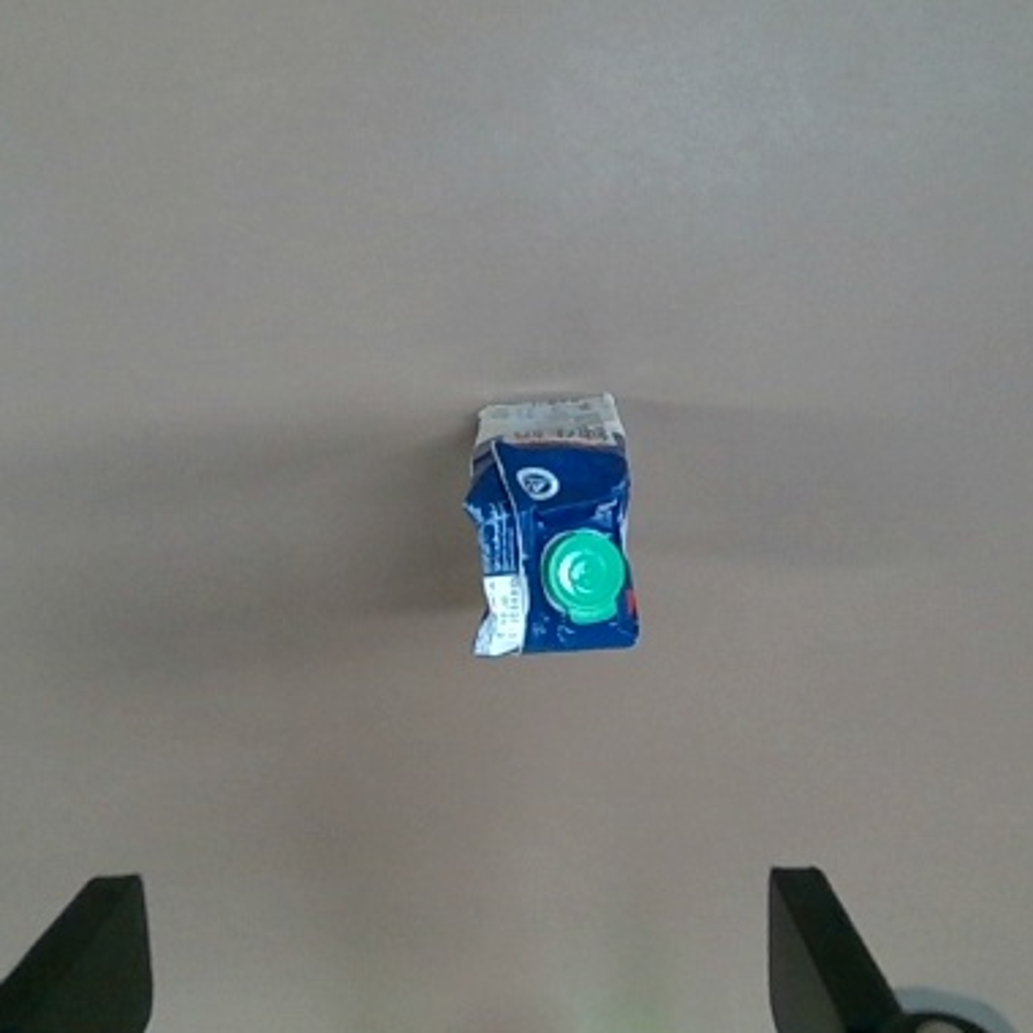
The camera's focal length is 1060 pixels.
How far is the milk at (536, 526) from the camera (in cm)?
42.0
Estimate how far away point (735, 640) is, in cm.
62.5
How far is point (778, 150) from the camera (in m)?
0.558
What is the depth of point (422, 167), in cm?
56.4
